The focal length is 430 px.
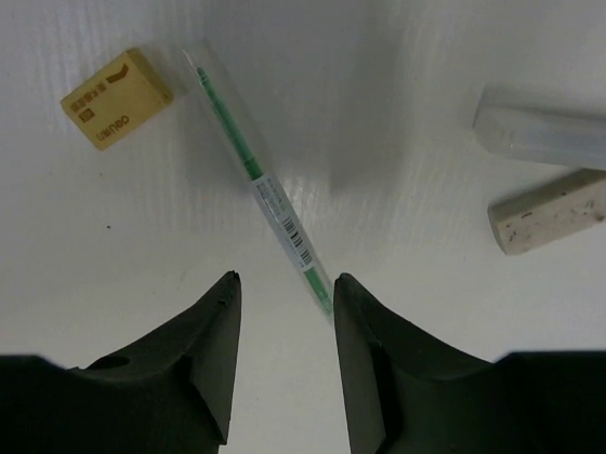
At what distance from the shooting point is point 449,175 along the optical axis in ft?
0.573

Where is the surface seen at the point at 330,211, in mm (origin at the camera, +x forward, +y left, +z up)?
(182, -12, 7)

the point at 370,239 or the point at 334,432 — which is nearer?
the point at 370,239

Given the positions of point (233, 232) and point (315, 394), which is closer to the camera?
point (233, 232)

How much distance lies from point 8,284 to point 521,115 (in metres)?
0.235

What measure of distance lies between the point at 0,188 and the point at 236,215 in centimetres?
9.9

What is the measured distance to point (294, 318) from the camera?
0.694 ft

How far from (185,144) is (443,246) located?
0.119 meters

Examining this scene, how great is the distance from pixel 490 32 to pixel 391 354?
0.407 ft

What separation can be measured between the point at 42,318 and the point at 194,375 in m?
0.174

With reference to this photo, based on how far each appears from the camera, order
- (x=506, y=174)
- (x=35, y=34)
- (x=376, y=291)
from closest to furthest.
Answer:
(x=35, y=34) < (x=506, y=174) < (x=376, y=291)

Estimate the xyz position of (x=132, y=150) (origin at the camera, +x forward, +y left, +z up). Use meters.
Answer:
(0.167, 0.068, 0.030)

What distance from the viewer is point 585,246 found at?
0.193m

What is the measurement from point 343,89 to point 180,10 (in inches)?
2.47

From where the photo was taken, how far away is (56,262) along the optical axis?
0.632 ft

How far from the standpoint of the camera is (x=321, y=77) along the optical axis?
15.4 centimetres

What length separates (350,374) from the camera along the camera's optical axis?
0.371 ft

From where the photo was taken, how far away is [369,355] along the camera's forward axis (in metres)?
0.085

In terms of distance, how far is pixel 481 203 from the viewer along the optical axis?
0.181m

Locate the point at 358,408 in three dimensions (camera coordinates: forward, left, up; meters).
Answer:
(0.100, -0.013, -0.042)

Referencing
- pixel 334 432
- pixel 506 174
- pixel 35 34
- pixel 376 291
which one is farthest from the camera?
pixel 334 432

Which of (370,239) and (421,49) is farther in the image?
(370,239)

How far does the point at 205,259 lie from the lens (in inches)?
7.62
